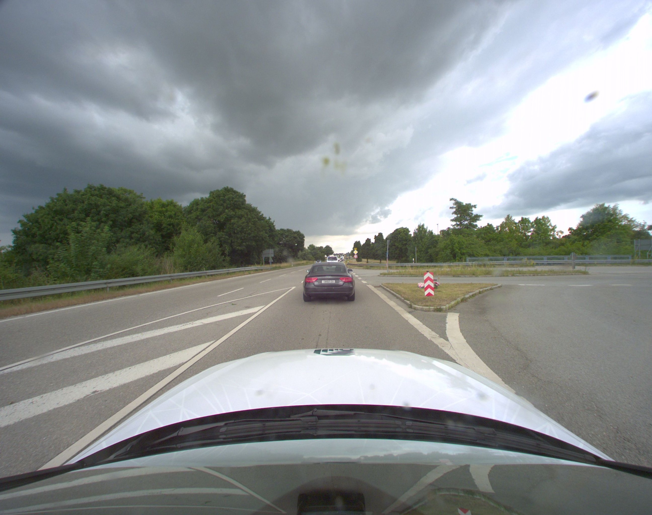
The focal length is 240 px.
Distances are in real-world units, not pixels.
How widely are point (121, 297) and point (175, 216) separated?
101 ft

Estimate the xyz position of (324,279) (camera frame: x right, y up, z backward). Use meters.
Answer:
(-0.21, -0.76, -7.90)

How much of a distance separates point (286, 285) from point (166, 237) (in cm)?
3123

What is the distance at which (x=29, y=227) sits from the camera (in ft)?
70.8

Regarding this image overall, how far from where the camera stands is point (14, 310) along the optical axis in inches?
280

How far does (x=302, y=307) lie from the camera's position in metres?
7.61

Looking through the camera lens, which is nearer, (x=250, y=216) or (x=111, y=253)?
(x=111, y=253)

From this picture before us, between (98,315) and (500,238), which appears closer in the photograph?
(98,315)

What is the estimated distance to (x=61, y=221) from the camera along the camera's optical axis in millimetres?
22856

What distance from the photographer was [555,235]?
154 ft

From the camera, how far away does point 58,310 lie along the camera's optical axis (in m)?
7.63

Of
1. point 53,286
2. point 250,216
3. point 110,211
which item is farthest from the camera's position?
point 250,216

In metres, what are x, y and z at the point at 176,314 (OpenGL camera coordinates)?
(-4.34, -1.63, -6.89)

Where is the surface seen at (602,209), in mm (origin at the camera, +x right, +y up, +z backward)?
(39666, 6659, -35645)

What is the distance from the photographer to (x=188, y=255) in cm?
2014

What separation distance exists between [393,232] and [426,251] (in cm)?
1966

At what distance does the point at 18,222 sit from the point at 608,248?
2489 inches

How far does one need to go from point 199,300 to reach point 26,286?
6.80 meters

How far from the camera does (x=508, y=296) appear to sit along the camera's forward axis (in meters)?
9.15

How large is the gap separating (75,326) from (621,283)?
2505 centimetres

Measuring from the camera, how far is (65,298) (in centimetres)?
912

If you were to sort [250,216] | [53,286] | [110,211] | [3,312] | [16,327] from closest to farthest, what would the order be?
[16,327] → [3,312] → [53,286] → [110,211] → [250,216]

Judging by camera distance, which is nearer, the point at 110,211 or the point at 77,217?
the point at 77,217
